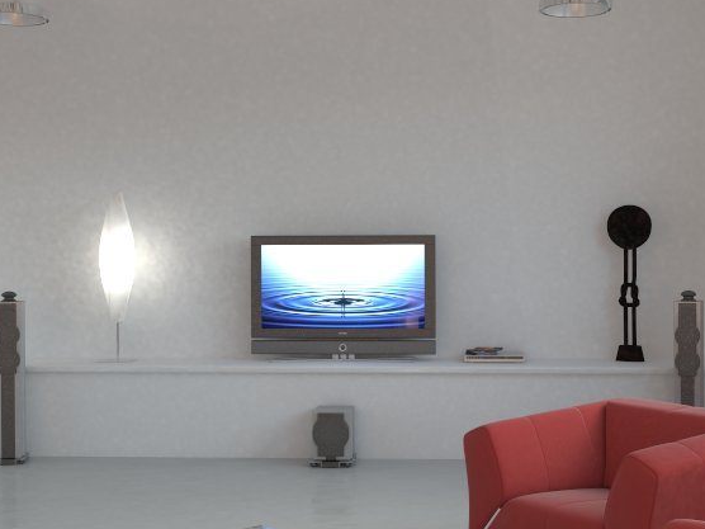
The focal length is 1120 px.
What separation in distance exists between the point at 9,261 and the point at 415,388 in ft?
10.9

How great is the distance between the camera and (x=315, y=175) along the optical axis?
8508mm

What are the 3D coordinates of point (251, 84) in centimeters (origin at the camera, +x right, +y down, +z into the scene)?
(-76, -136, 855)

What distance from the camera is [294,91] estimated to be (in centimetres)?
852

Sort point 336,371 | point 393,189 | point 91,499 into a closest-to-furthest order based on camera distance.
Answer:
point 91,499, point 336,371, point 393,189

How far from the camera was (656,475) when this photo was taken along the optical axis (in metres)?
4.11

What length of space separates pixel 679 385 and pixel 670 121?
81.1 inches

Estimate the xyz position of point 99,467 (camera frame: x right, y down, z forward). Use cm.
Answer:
(-170, 137, 770)

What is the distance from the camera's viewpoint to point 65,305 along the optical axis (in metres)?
8.74

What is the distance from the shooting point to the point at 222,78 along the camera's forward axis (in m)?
8.58

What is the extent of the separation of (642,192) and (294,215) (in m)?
2.60

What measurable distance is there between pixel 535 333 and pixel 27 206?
13.1 feet

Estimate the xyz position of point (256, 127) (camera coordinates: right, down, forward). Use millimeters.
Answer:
(-720, -1035, 8556)

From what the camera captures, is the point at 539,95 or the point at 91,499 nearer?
the point at 91,499

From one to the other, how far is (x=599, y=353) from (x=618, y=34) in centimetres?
237

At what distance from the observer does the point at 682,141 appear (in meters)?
8.18

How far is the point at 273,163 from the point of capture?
854 centimetres

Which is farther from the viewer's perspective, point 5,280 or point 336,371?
point 5,280

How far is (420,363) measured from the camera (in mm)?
8009

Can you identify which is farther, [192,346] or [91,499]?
[192,346]

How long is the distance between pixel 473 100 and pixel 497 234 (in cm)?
101

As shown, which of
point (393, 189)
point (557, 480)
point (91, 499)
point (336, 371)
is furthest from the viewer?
point (393, 189)

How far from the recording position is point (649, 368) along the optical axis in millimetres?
7598
